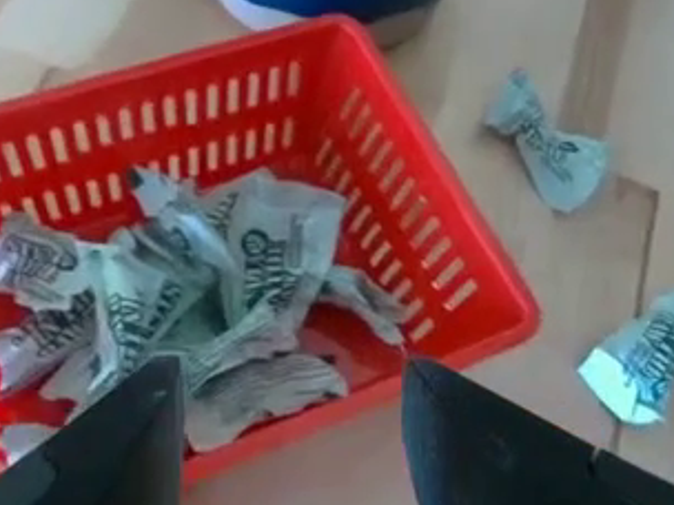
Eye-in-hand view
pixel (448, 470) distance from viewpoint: 91mm.
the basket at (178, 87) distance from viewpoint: 210mm.
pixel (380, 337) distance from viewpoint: 227mm.
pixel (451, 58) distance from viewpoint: 302mm.
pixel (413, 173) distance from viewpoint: 212mm.
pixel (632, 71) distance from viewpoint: 317mm.
